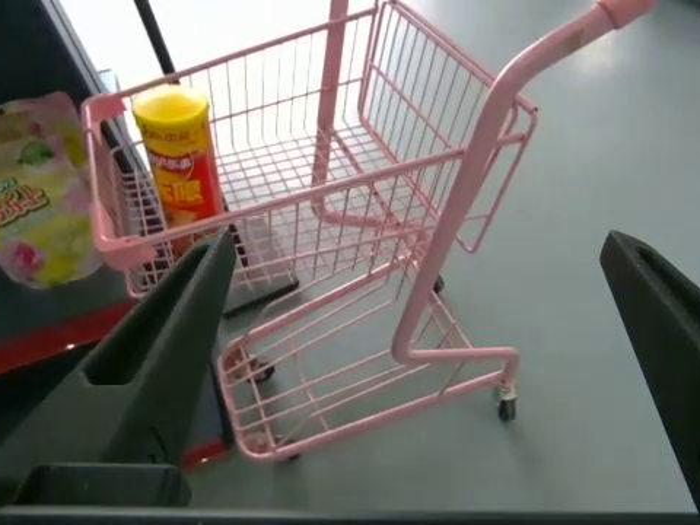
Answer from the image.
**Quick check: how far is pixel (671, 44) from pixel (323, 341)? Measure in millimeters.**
Approximately 2150 mm

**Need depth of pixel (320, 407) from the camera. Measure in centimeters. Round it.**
Approximately 109 cm

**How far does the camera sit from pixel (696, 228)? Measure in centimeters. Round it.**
Approximately 141 cm

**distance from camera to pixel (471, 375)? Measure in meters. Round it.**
Approximately 1.12 m

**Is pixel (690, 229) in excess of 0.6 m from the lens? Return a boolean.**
True

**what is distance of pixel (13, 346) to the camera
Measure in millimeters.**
Approximately 677 mm

